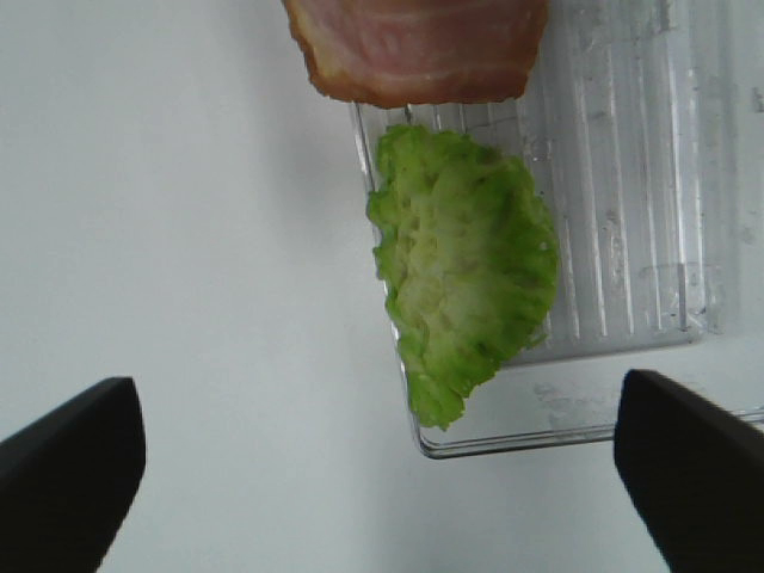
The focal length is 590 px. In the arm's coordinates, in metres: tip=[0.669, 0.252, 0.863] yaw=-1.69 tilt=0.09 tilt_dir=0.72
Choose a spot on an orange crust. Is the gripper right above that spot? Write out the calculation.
Orange crust: pixel (343, 88)
Spot straight below the gripper: (390, 289)
Error right in the picture ≈ -0.015 m
Error up in the picture ≈ 0.063 m
Picture right, in the arm's axes = (cos(yaw), sin(yaw)) = (cos(-1.69), sin(-1.69)) = (-0.119, -0.993)
Picture up, in the arm's axes = (-sin(yaw), cos(yaw)) = (0.993, -0.119)
Move = error right × picture right + error up × picture up = -0.015 × (-0.119, -0.993) + 0.063 × (0.993, -0.119) = (0.064, 0.007) m
Target = tip + move = (0.669, 0.252) + (0.064, 0.007) = (0.733, 0.259) m
Length of the move = √(0.064² + 0.007²) = 0.064 m
Lined up (within 0.02 m)? 0.064 ≥ 0.02, so no
